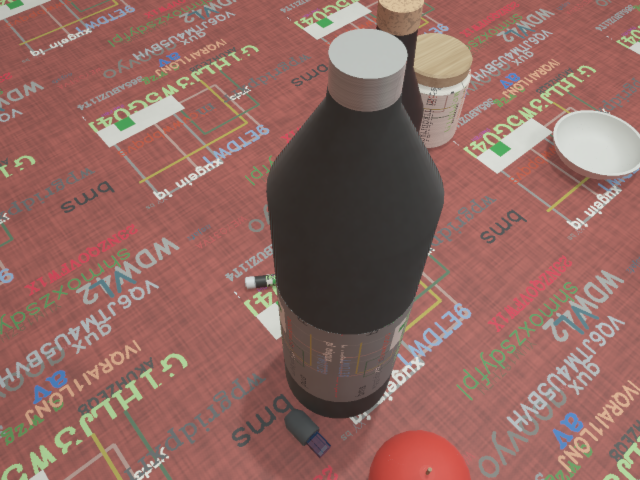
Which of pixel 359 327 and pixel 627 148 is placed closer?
pixel 359 327

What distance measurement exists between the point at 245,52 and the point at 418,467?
53.3 cm

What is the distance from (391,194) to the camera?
0.242 m

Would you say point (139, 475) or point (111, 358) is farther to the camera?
point (111, 358)

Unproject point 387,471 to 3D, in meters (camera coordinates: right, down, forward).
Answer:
(0.044, 0.152, 0.370)

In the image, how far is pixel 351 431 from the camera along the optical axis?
0.440 meters

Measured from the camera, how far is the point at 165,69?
68.3 centimetres

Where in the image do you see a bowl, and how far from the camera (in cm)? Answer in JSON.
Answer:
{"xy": [597, 144], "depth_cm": 61.4}

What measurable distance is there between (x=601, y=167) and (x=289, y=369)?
40.3 cm

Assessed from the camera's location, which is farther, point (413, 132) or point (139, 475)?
point (139, 475)

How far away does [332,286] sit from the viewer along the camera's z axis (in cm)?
27.6

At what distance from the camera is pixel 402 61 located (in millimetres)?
212

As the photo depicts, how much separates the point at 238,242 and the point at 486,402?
0.263 m

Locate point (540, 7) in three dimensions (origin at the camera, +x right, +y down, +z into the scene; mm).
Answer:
(299, -315, 764)

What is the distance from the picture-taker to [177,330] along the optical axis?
48.7 cm

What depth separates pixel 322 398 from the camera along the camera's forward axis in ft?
1.354

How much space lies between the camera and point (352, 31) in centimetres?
22.2

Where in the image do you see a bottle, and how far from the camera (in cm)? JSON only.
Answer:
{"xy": [351, 229], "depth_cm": 24.7}

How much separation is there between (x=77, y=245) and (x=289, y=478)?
294 mm
